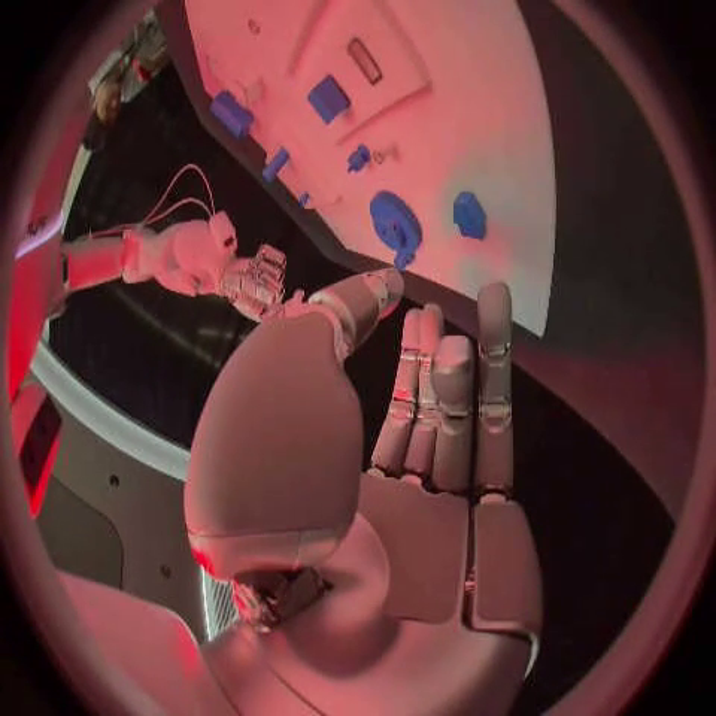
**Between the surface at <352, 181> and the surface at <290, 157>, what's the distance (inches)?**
approx. 3.9 in

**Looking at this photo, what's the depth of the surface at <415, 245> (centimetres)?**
approx. 18.1 cm

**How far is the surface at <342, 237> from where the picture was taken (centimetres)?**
approx. 36.1 cm

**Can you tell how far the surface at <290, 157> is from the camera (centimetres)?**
approx. 19.9 cm

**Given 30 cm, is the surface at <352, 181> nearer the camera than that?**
yes

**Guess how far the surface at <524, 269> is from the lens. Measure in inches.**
approx. 4.2 in

